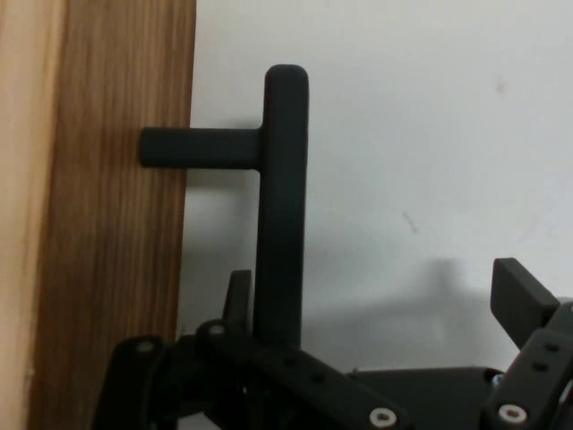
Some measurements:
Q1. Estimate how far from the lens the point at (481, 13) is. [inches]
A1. Roughly 8.7 inches.

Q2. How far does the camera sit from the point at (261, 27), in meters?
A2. Roughly 0.227 meters.

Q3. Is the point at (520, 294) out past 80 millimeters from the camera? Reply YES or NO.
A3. YES.

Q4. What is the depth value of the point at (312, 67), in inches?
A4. Roughly 8.7 inches.

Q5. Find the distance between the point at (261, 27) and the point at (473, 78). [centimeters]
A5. Roughly 8.9 centimeters.

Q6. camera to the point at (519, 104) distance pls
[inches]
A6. Roughly 8.5 inches.

